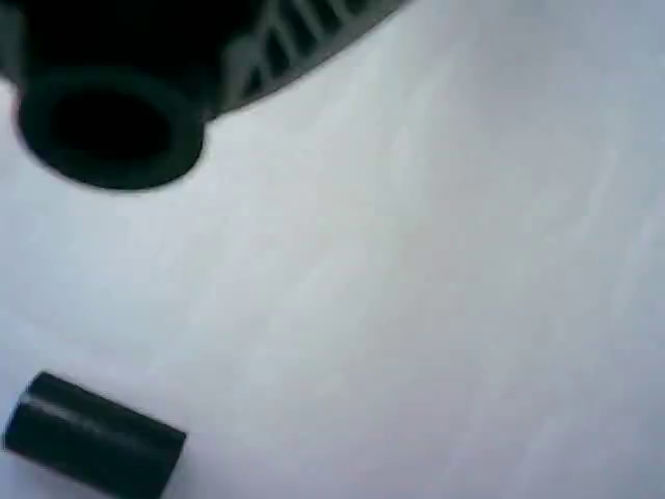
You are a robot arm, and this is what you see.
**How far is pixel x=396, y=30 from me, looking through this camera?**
9.8 inches from the camera.

